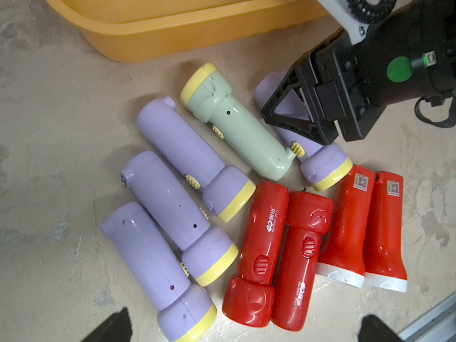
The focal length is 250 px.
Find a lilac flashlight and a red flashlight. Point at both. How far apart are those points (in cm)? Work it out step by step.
Lilac flashlight: pixel (227, 188), depth ≈ 21.9 cm
Red flashlight: pixel (309, 207), depth ≈ 23.4 cm
Gap in the image plane ≈ 7.7 cm
Depth gap = 23.4 - 21.9 = 1.5 cm
Distance = √(gap in the image plane² + depth gap²) = √(7.7² + 1.5²) = 7.8 cm
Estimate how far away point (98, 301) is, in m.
0.224
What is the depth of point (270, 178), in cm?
24.5
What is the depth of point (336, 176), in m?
0.241
